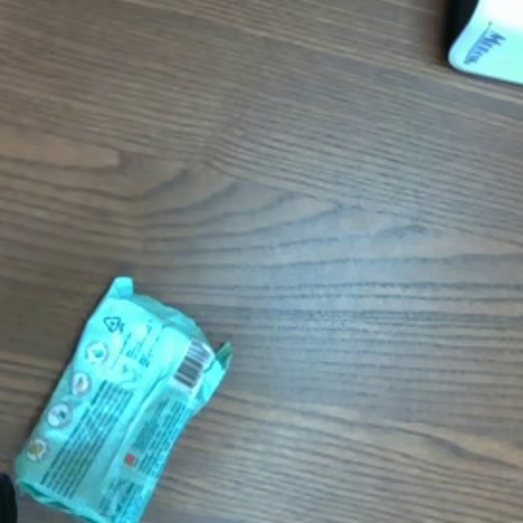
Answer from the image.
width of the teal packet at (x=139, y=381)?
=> That'd be about 2.7 in.
